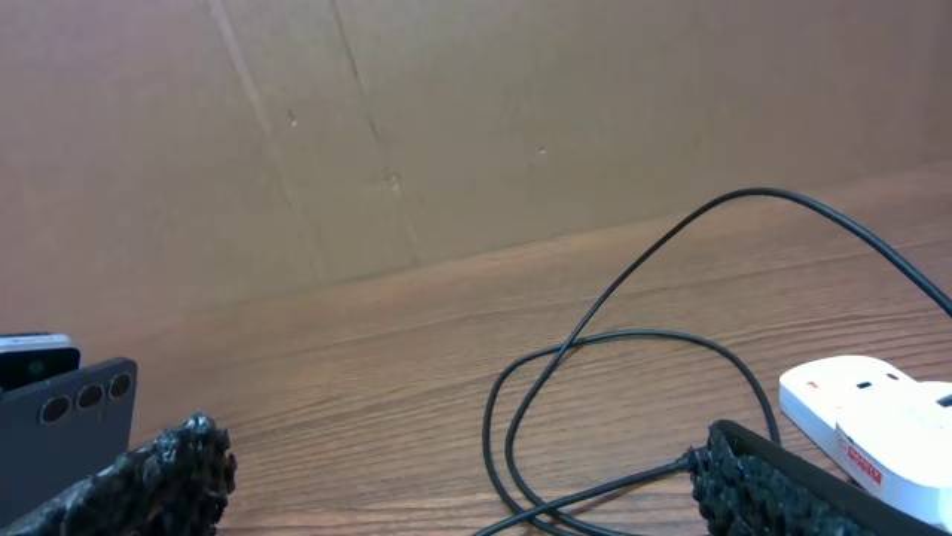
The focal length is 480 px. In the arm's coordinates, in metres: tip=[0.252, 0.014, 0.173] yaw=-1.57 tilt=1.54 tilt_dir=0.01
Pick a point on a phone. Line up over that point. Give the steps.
Phone: pixel (67, 411)
Spot straight below the gripper: below the image
Gap right in the image ~ -0.222 m
Gap up in the image ~ 0.112 m
Image right, in the arm's axes = (cos(yaw), sin(yaw)) = (cos(-1.57), sin(-1.57)) = (0.001, -1.000)
Image up, in the arm's axes = (-sin(yaw), cos(yaw)) = (1.000, 0.001)
Move = gap right * image right + gap up * image up = -0.222 * (0.001, -1.000) + 0.112 * (1.000, 0.001) = (0.112, 0.222) m
Target = tip + move = (0.252, 0.014) + (0.112, 0.222) = (0.364, 0.236) m
Distance to move = sqrt(0.112**2 + 0.222**2) = 0.249 m
Lined up before moving (within 0.02 m)? 0.249 >= 0.02, so no
